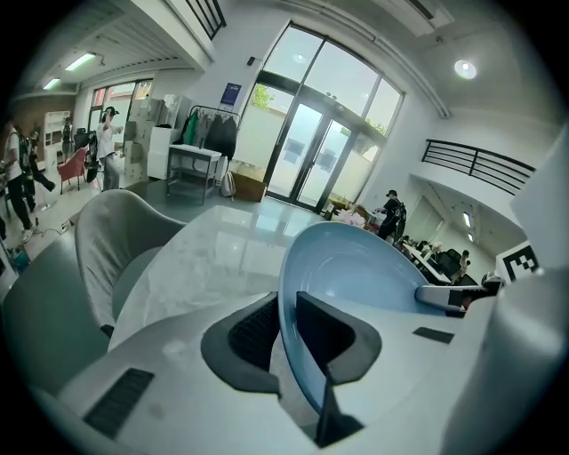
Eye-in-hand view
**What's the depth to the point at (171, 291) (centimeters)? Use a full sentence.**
The depth of the point at (171, 291) is 18.6 centimeters.

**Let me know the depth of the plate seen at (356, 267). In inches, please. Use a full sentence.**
The plate seen at (356, 267) lies at roughly 6.1 inches from the camera.

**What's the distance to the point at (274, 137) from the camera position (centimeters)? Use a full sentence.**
From the lens, the point at (274, 137) is about 250.8 centimeters away.

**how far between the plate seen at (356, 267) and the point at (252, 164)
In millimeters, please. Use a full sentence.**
The actual distance between the plate seen at (356, 267) and the point at (252, 164) is close to 3036 millimeters.

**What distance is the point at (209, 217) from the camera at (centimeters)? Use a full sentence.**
Looking through the camera, the point at (209, 217) is about 43.4 centimeters away.

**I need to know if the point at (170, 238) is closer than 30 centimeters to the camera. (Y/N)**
N

